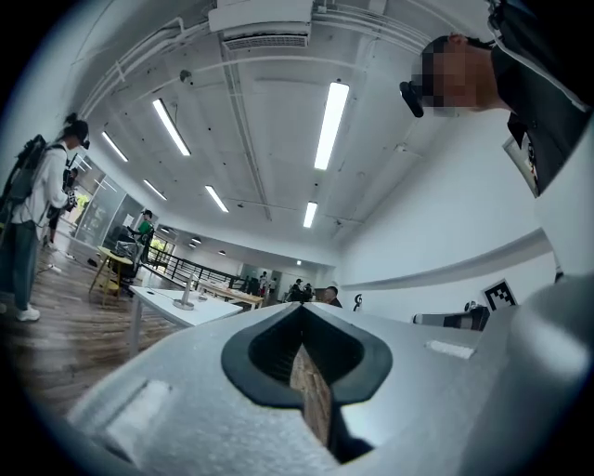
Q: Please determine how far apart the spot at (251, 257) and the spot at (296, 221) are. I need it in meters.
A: Taking depth into account, the spot at (251, 257) and the spot at (296, 221) are 2.49 m apart.
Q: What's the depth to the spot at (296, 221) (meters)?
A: The estimated depth of the spot at (296, 221) from the camera is 4.99 m.
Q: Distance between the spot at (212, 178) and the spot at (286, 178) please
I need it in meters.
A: Between the spot at (212, 178) and the spot at (286, 178), the distance is 2.60 m.
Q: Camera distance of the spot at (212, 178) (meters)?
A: The spot at (212, 178) sits 3.90 m from the camera.
